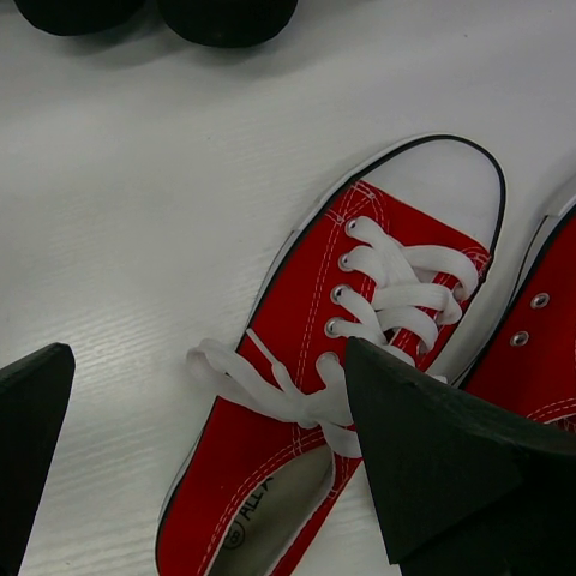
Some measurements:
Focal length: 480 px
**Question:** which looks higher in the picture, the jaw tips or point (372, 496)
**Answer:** the jaw tips

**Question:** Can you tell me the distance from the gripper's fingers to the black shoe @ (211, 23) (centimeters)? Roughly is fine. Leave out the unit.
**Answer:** 16

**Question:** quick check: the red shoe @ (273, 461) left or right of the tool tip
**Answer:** right

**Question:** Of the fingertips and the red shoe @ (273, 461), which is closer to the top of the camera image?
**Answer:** the fingertips

